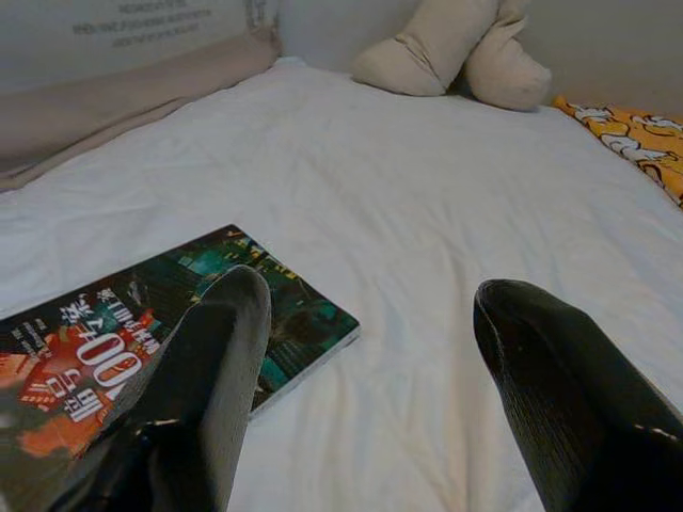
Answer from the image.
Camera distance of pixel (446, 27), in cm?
Its depth is about 101 centimetres.

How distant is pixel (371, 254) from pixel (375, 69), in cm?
75 centimetres or so.

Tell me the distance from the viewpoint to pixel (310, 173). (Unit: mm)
It's about 550 millimetres away.

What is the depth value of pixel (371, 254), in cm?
Depth: 41 centimetres.

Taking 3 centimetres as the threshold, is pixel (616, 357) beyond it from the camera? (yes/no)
Yes.

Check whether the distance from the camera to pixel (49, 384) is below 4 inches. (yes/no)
No.

